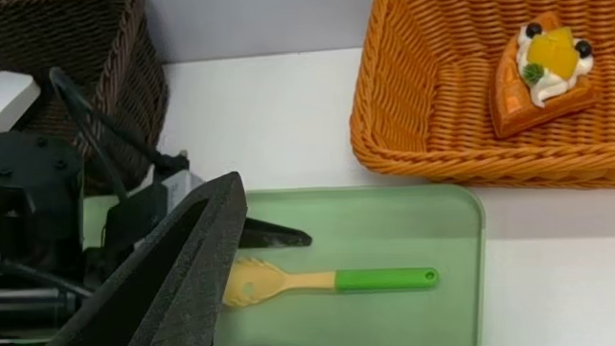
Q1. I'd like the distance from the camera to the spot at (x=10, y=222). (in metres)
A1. 0.358 metres.

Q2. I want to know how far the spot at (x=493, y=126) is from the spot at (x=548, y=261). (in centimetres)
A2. 12.4 centimetres or so.

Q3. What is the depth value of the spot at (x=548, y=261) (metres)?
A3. 0.422 metres, roughly.

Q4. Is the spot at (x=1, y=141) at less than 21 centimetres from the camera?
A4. No

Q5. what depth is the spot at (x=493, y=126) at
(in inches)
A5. Roughly 19.3 inches.

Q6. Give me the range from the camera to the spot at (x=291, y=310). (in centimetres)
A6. Its depth is about 47.3 centimetres.

